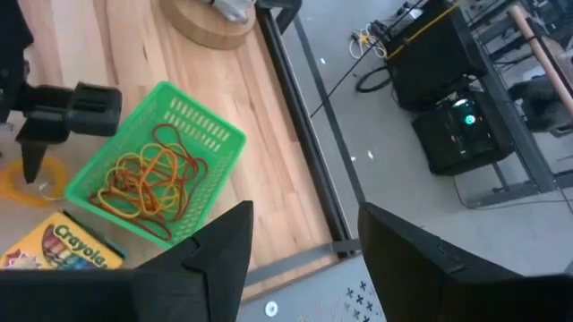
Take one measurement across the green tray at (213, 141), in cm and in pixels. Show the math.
True span ≈ 15.1 cm
Opposite edges: (120, 226), (202, 106)
Span in pixels = √((202 - 120)² + (226 - 106)²) = 145 px
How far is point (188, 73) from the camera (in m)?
0.401
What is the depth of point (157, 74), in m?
0.375
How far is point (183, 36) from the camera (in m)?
0.418
